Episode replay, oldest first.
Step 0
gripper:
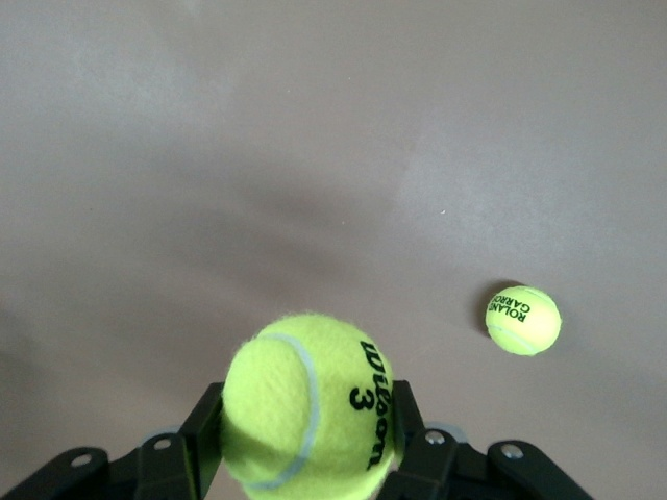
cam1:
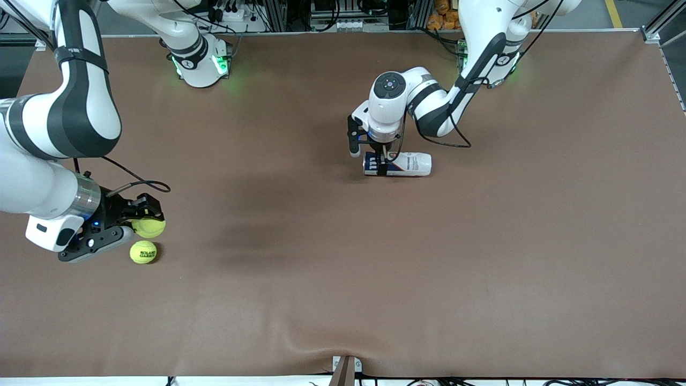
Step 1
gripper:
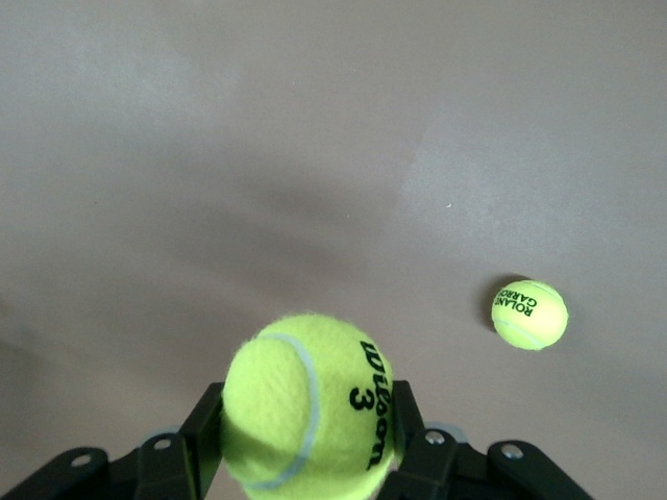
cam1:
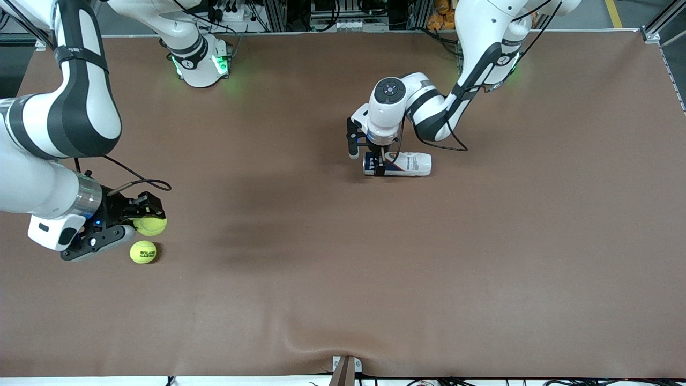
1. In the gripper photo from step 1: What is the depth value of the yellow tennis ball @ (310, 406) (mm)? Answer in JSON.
{"answer_mm": 121}
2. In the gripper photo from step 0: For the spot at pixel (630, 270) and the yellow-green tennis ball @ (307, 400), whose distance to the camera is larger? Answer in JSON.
{"answer": "spot at pixel (630, 270)"}
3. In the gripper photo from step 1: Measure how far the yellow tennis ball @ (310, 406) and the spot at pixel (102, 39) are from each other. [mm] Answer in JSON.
{"answer_mm": 509}
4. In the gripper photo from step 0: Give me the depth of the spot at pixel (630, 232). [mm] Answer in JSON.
{"answer_mm": 407}
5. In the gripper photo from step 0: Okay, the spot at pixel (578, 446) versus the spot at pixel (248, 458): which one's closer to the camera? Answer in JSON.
{"answer": "spot at pixel (248, 458)"}
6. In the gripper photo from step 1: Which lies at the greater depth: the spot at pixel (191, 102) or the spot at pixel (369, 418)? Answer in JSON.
{"answer": "spot at pixel (191, 102)"}
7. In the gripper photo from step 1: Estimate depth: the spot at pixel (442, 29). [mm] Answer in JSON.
{"answer_mm": 402}
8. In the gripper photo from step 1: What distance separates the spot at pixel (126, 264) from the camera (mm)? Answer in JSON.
{"answer_mm": 487}
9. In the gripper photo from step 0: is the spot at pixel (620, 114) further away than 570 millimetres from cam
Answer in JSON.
{"answer": false}
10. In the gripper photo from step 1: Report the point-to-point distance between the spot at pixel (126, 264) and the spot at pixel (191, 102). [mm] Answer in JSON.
{"answer_mm": 208}
